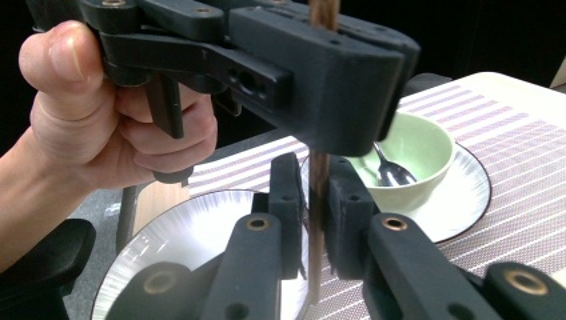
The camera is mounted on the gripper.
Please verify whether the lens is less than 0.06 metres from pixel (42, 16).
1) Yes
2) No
2)

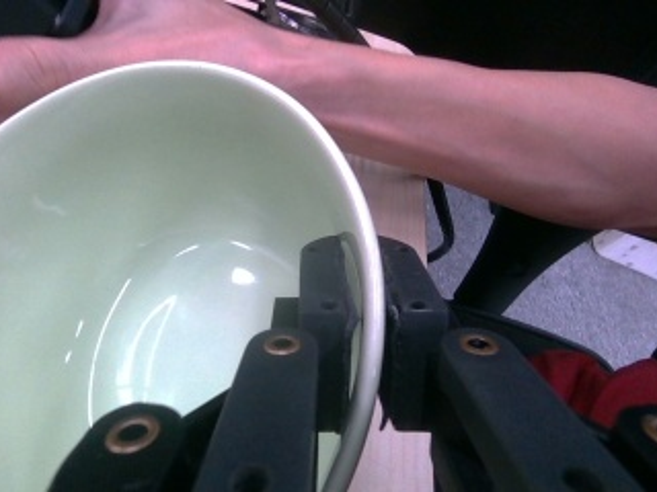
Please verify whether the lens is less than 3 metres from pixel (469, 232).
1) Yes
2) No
1)

